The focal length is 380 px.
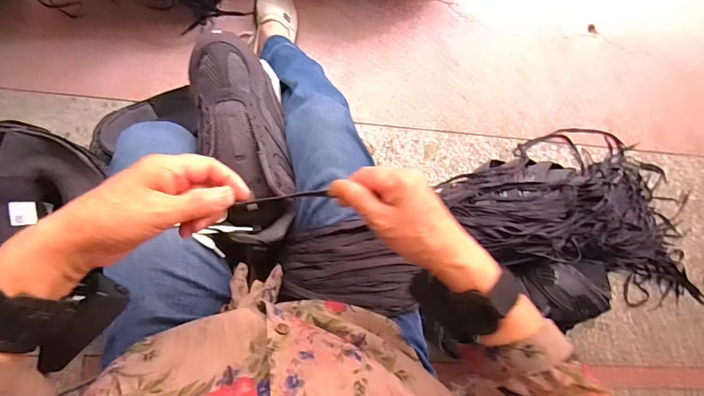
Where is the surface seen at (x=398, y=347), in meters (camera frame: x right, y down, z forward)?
(0.044, 0.143, 0.368)

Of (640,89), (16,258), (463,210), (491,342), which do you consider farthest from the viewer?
(640,89)

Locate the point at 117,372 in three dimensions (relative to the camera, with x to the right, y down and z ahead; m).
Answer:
(-0.172, 0.128, 0.282)

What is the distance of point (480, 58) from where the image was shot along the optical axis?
90.6cm

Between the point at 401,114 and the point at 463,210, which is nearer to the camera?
the point at 463,210

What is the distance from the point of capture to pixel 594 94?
37.39 inches

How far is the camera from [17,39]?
0.774 m

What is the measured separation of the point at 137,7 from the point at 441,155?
70.0 centimetres

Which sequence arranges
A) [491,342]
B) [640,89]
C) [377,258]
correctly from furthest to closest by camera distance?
1. [640,89]
2. [377,258]
3. [491,342]

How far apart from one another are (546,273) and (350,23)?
67.6 cm

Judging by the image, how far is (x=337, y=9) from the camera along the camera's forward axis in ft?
2.897

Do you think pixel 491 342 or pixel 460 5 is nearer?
pixel 491 342

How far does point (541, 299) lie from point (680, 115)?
0.658 meters

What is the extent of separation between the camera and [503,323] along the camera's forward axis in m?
0.284

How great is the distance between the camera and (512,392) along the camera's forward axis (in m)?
0.290

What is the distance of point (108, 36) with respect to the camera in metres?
0.811

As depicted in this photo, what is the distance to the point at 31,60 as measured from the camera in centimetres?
79.3

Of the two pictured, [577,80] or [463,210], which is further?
[577,80]

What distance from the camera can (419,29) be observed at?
2.898 feet

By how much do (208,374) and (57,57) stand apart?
83.8 centimetres

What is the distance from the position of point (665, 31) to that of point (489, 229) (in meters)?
0.739

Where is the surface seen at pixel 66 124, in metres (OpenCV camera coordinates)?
(-0.609, -0.156, 0.818)

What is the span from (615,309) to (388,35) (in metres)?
0.882
